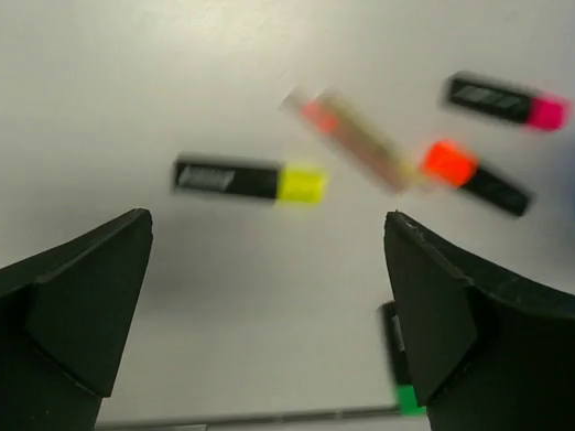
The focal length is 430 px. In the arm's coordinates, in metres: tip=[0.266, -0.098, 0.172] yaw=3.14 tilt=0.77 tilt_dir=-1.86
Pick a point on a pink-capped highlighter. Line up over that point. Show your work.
Pink-capped highlighter: pixel (533, 109)
Spot straight below the gripper: (215, 161)
Gap right in the image ≈ 0.247 m
Gap up in the image ≈ 0.034 m
Image right, in the arm's axes = (cos(yaw), sin(yaw)) = (cos(3.14), sin(3.14)) = (-1.000, 0.002)
Image up, in the arm's axes = (-sin(yaw), cos(yaw)) = (-0.002, -1.000)
Move = gap right · image right + gap up · image up = 0.247 · (-1.000, 0.002) + 0.034 · (-0.002, -1.000) = (-0.247, -0.034) m
New position = tip + move = (0.266, -0.098) + (-0.247, -0.034) = (0.019, -0.132) m
Length of the move = √((-0.247)² + (-0.034)²) = 0.249 m
Lined up already (within 0.02 m)? 0.249 ≥ 0.02, so no
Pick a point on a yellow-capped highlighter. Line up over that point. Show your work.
Yellow-capped highlighter: pixel (275, 181)
Spot straight below the gripper: (215, 161)
Gap right in the image ≈ 0.040 m
Gap up in the image ≈ -0.014 m
Image right, in the arm's axes = (cos(yaw), sin(yaw)) = (cos(3.14), sin(3.14)) = (-1.000, 0.002)
Image up, in the arm's axes = (-sin(yaw), cos(yaw)) = (-0.002, -1.000)
Move = gap right · image right + gap up · image up = 0.040 · (-1.000, 0.002) + (-0.014) · (-0.002, -1.000) = (-0.040, 0.014) m
New position = tip + move = (0.266, -0.098) + (-0.040, 0.014) = (0.226, -0.084) m
Length of the move = √((-0.040)² + 0.014²) = 0.042 m
Lined up already (within 0.02 m)? 0.042 ≥ 0.02, so no
